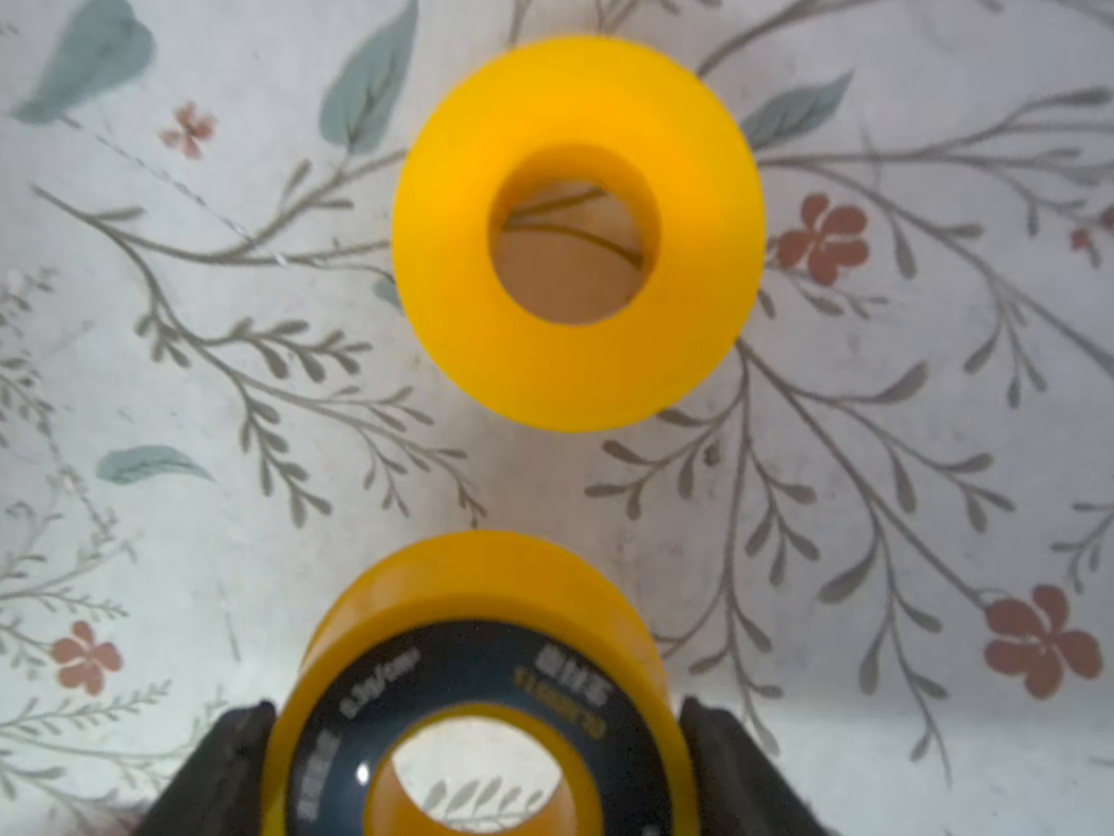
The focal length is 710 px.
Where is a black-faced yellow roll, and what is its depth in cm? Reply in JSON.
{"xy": [478, 625], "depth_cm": 8.5}
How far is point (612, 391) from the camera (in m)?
0.109
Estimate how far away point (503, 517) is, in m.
0.137
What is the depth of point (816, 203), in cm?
13.2
